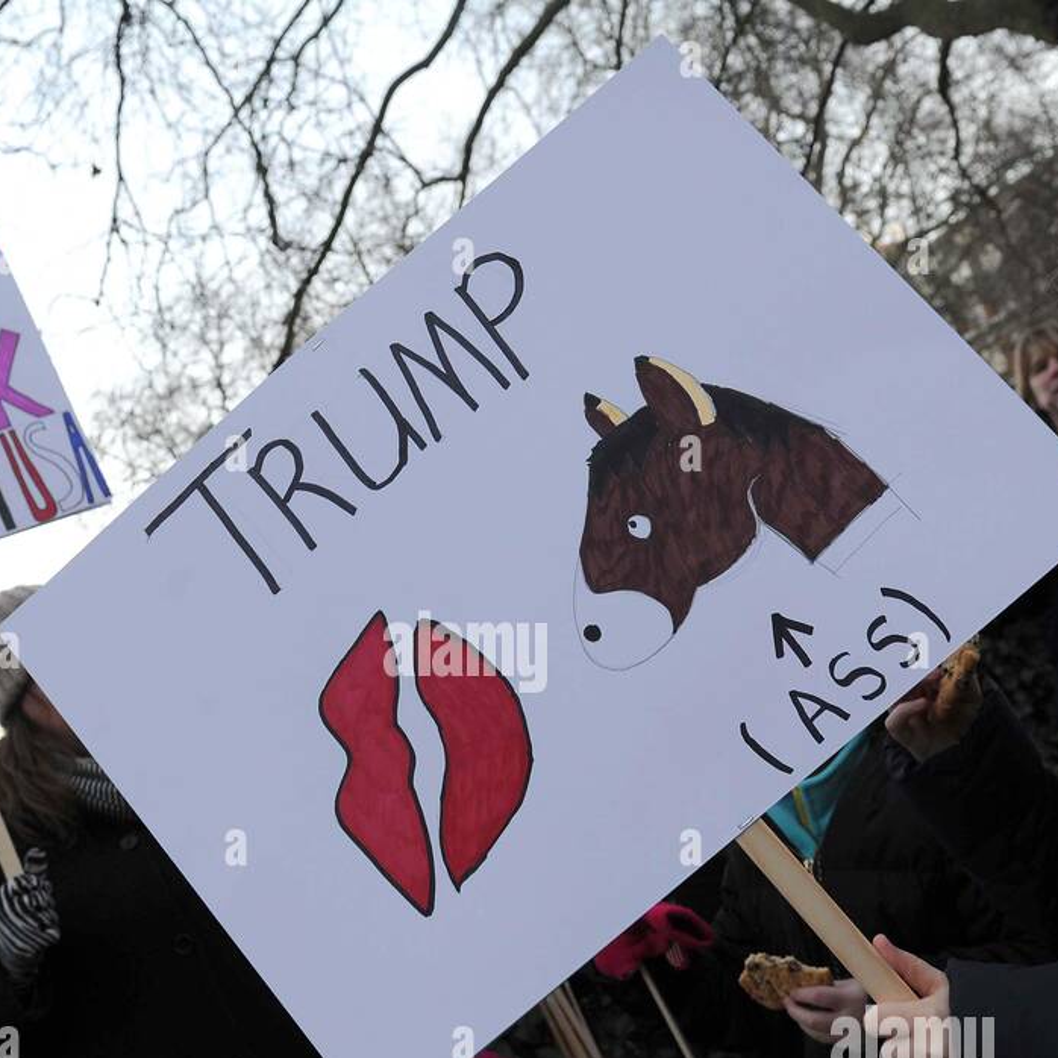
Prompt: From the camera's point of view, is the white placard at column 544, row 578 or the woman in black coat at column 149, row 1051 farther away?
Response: woman in black coat

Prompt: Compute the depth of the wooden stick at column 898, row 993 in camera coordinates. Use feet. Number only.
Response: 4.5

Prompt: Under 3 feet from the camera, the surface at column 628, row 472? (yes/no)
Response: no

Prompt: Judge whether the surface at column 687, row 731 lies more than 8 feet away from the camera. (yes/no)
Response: no

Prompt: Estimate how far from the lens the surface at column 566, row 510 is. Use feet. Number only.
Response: 4.7

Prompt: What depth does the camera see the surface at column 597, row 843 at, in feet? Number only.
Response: 4.5

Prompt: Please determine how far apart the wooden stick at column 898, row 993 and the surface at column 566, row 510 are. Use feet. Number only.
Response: 1.4

